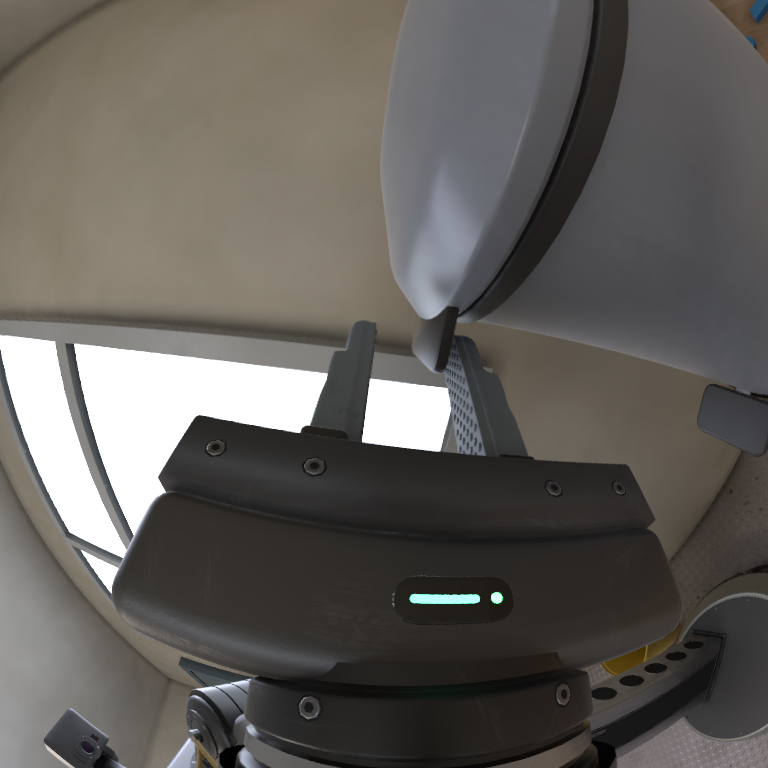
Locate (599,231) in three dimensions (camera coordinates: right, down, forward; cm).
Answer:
(5.7, -4.0, 6.7)

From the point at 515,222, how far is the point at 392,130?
68 mm

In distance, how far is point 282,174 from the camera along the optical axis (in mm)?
365

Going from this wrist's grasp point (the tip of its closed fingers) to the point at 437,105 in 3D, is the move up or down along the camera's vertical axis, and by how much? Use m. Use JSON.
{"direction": "up", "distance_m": 0.052}

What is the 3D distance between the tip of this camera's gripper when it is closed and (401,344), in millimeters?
316

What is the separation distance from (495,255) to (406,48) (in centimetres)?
8.3

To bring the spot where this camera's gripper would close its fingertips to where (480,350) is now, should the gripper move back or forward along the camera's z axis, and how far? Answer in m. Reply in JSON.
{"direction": "forward", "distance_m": 0.319}

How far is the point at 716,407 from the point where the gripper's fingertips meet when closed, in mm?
318

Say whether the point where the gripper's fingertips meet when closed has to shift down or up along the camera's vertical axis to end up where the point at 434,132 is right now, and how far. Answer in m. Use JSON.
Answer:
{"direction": "up", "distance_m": 0.047}

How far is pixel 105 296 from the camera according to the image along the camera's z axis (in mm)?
413

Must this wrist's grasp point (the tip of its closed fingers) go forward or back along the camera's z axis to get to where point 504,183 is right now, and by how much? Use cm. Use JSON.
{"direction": "back", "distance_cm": 9.1}

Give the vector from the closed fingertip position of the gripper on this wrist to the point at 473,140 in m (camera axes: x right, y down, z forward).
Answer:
(0.007, -0.038, -0.093)

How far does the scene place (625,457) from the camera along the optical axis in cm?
56.8

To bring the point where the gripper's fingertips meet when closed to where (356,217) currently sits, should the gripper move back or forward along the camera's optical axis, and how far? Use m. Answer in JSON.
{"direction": "forward", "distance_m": 0.243}

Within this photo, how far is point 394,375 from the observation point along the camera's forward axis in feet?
1.46

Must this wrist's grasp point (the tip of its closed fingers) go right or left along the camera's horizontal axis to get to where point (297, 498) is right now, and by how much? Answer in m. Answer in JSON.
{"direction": "left", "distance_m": 0.028}

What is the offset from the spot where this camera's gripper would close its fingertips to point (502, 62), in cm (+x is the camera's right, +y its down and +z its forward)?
(1.2, -4.9, -11.0)

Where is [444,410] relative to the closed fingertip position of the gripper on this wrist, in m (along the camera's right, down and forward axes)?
(0.080, 0.058, 0.348)

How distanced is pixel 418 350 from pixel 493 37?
136 millimetres

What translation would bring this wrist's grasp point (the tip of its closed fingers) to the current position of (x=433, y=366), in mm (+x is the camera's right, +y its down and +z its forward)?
(6, 11, -28)
